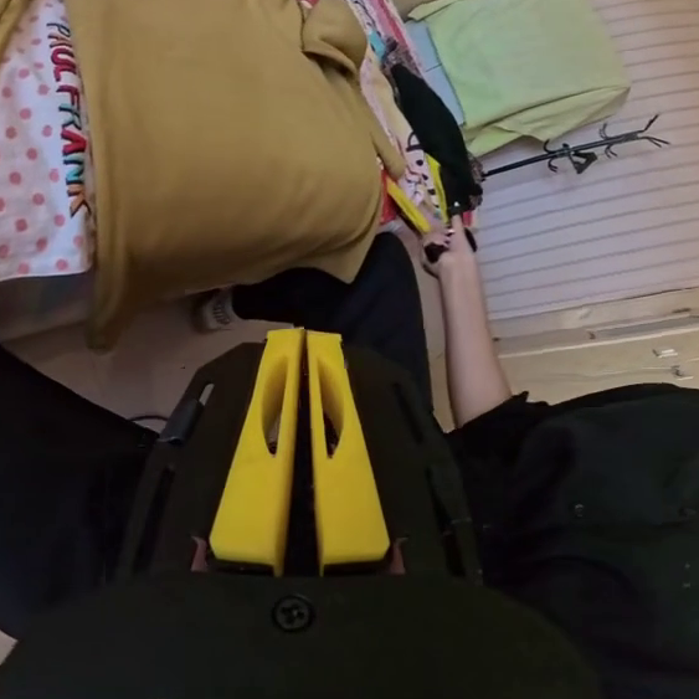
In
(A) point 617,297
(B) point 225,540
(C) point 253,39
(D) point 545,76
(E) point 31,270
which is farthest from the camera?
(A) point 617,297

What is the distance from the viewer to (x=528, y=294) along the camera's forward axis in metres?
2.41

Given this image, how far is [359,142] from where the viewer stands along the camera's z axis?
0.47 m

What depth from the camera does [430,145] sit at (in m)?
0.80

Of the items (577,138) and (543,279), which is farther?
(543,279)

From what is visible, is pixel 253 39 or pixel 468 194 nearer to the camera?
pixel 253 39

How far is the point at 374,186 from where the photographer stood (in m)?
0.50

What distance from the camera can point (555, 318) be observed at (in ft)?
7.50

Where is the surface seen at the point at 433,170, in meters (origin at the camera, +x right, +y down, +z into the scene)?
(0.222, -0.445, 0.808)

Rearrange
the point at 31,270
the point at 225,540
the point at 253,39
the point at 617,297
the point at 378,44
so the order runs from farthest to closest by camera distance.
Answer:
the point at 617,297
the point at 378,44
the point at 253,39
the point at 31,270
the point at 225,540

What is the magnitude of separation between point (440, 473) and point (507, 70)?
8.058 feet

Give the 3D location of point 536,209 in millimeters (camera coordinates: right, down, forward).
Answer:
(1321, -948, 2147)

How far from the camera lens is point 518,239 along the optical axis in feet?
7.54

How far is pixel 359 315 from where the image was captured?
20.91 inches

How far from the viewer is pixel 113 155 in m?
0.19

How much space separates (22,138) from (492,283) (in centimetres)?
272.5

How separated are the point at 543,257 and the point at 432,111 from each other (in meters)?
1.85

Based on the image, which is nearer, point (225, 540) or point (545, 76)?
point (225, 540)

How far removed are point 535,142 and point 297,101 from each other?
2226 mm

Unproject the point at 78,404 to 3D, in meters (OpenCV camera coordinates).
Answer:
(-0.222, 0.047, 0.233)

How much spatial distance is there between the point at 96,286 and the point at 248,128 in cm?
21.2

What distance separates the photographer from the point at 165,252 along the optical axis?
26.5 cm

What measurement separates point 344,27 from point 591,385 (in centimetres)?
132.7
